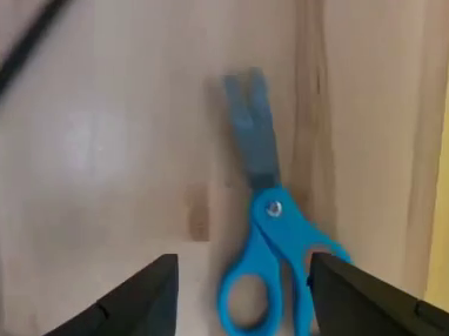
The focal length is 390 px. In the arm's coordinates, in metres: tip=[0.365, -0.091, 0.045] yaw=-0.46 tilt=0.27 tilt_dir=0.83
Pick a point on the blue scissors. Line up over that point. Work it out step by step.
Blue scissors: pixel (285, 236)
Going straight down, the gripper lands at: (232, 241)
Gap right in the picture: about 0.022 m
Gap up in the picture: about 0.003 m
Picture right, in the arm's axes = (cos(yaw), sin(yaw)) = (cos(-0.46), sin(-0.46)) = (0.896, -0.444)
Picture up, in the arm's axes = (-sin(yaw), cos(yaw)) = (0.444, 0.896)
Move = gap right * picture right + gap up * picture up = 0.022 * (0.896, -0.444) + 0.003 * (0.444, 0.896) = (0.021, -0.007) m
New position = tip + move = (0.365, -0.091) + (0.021, -0.007) = (0.386, -0.098) m
Distance to move = sqrt(0.021^2 + (-0.007)^2) = 0.022 m
Lined up before the move (within 0.02 m)? 0.022 >= 0.02, so no
